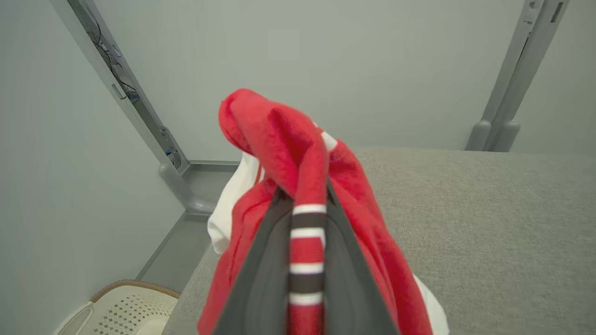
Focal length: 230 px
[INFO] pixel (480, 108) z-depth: 0.516 m
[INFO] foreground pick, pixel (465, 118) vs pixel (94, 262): pixel (94, 262)
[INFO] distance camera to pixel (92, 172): 0.411 m
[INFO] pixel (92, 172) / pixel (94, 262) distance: 0.177 m
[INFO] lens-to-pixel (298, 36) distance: 0.515 m
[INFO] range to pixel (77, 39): 0.373 m
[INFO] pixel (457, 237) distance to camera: 0.218 m
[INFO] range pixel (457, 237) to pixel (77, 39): 0.630 m
